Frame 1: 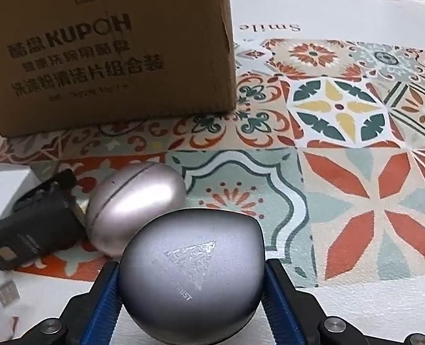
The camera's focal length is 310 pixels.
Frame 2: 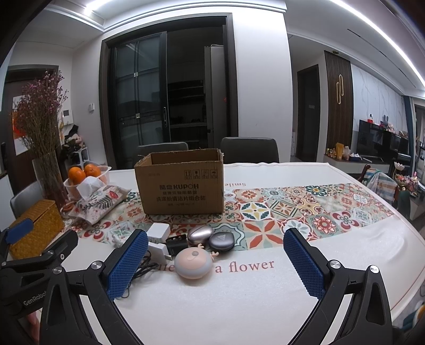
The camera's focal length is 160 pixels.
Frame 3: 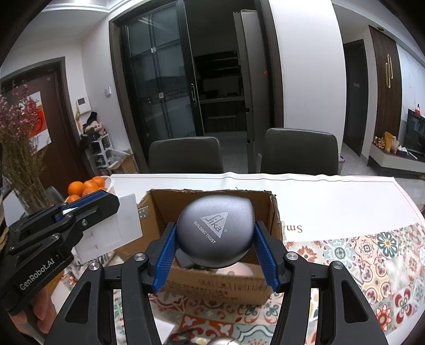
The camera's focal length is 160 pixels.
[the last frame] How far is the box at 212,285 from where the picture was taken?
6.9 inches

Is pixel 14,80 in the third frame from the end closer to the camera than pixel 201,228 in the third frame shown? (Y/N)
N

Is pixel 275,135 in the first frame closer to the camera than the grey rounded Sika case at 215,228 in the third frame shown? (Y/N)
N

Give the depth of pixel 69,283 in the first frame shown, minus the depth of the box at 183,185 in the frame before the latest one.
-10.0 inches

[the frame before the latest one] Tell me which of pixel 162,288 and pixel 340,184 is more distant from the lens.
pixel 340,184

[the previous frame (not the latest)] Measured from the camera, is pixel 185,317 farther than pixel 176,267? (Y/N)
N

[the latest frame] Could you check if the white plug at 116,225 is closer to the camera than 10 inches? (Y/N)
Y

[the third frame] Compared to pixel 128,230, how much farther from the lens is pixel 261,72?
39.9 inches

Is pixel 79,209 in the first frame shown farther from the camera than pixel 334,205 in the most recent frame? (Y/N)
N

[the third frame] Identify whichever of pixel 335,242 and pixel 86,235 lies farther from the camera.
pixel 335,242

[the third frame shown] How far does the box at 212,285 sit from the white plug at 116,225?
5.2 inches

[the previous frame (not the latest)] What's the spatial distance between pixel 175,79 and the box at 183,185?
137.9 inches

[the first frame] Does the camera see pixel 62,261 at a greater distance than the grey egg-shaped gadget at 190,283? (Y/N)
Y

